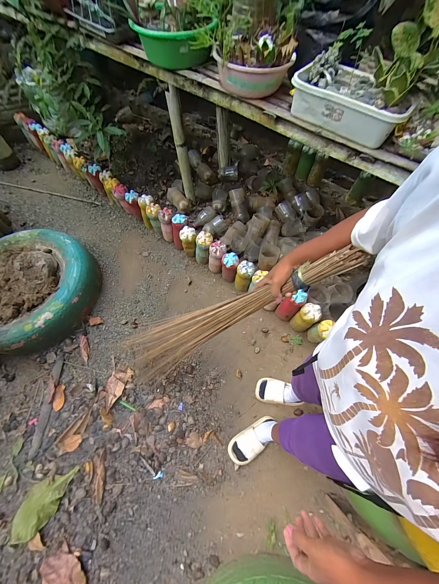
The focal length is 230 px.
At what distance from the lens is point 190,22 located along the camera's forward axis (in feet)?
2.417

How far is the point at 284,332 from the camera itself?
118.4 centimetres

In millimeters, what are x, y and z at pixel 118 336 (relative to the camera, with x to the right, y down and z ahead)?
(-515, 230, 1150)

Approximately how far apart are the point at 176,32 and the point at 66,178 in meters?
1.386

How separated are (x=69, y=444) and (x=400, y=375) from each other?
1.201m

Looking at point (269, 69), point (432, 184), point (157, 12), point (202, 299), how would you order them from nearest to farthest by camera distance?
point (432, 184), point (269, 69), point (157, 12), point (202, 299)

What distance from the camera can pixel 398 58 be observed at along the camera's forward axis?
0.529m

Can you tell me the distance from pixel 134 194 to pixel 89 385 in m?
1.060

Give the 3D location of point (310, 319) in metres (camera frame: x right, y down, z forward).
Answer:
(0.406, 0.123, 1.004)

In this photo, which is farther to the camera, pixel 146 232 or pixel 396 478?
pixel 146 232

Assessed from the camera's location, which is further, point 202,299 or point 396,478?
point 202,299

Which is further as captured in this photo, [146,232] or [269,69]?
[146,232]

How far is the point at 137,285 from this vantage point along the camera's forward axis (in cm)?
130.2

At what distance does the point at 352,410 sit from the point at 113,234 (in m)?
1.528

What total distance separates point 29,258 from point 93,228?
429 mm

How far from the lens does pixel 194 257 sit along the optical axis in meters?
1.375

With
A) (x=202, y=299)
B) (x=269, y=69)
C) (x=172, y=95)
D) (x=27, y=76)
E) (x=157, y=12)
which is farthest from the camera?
(x=27, y=76)

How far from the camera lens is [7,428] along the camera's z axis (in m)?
0.968

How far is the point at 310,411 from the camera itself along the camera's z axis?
1018mm

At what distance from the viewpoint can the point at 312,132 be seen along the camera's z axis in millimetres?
695

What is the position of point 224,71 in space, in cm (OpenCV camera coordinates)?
(1.6, -66.8, 68.2)

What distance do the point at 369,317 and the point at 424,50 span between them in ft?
2.277

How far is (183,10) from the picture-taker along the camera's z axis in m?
0.683
